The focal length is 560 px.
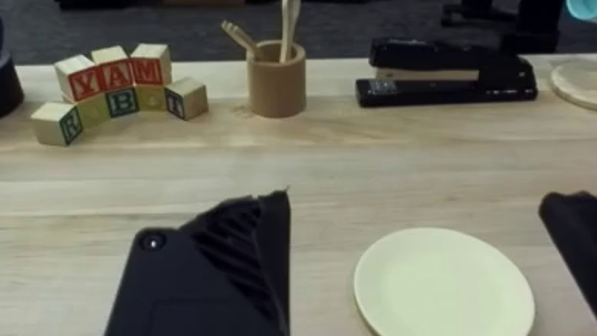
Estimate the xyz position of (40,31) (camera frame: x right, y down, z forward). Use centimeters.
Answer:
(-135.3, -71.7, 290.9)

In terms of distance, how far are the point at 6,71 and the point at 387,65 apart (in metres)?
0.384

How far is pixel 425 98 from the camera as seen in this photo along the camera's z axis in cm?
57.4

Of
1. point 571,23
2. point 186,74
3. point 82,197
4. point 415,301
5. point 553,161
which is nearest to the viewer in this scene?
point 415,301

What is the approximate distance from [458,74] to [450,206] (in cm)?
17.8

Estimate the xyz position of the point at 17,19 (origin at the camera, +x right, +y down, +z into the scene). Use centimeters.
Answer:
(-154.5, -81.9, 304.6)

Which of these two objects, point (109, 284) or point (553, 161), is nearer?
point (109, 284)

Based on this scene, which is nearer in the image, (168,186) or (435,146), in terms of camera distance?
(168,186)

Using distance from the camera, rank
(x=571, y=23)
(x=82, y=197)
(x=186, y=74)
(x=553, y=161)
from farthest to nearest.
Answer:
(x=571, y=23) > (x=186, y=74) > (x=553, y=161) > (x=82, y=197)

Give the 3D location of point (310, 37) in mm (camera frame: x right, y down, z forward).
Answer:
(62, -659, 2818)

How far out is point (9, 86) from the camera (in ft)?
1.868

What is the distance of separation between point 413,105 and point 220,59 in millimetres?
2168

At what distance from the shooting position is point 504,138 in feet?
1.729

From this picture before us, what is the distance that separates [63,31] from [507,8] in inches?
91.16

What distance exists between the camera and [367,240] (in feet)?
1.375

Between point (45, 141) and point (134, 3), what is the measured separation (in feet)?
9.602

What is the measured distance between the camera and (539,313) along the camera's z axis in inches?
14.36

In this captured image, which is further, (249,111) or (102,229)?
(249,111)

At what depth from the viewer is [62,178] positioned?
0.483m

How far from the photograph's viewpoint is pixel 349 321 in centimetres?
36.0

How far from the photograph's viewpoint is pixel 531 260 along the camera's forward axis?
0.402 metres

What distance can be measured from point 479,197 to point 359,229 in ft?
0.355

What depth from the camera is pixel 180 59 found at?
264.3 centimetres
